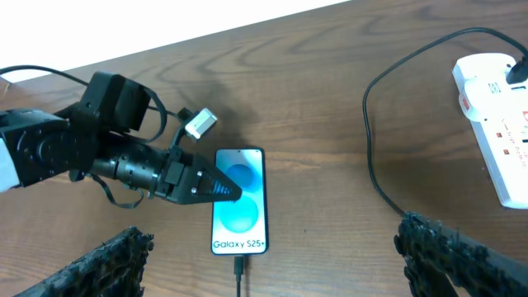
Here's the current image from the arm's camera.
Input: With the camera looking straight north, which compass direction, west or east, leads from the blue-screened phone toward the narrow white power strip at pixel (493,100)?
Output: east
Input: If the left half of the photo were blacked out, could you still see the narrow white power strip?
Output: yes
